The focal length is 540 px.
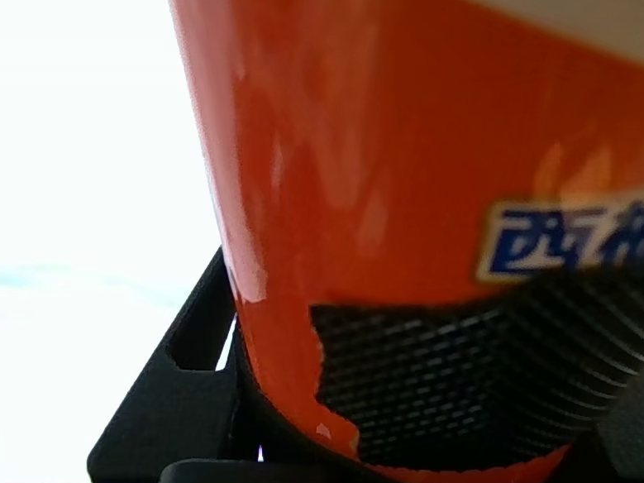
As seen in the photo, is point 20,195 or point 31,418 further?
point 31,418

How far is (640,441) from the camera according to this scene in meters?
0.075

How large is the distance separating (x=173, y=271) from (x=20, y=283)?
11.5cm

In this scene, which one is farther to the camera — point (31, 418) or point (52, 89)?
point (31, 418)

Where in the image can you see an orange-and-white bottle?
(468,140)

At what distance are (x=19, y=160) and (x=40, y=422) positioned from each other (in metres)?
0.268

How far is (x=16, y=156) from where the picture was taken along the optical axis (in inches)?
13.60

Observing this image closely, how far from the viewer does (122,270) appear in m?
0.394

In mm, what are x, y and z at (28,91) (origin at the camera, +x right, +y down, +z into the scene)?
(-188, -97, 350)

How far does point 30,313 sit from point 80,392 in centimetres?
9.2

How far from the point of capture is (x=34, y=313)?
41.8 centimetres

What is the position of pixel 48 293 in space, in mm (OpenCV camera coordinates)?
(-203, 38, 407)

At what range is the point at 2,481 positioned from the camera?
549 millimetres

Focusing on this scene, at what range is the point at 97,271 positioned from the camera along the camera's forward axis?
1.296ft

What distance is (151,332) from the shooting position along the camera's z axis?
16.85 inches

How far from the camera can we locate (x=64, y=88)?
0.349m

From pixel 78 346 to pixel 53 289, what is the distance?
0.060m
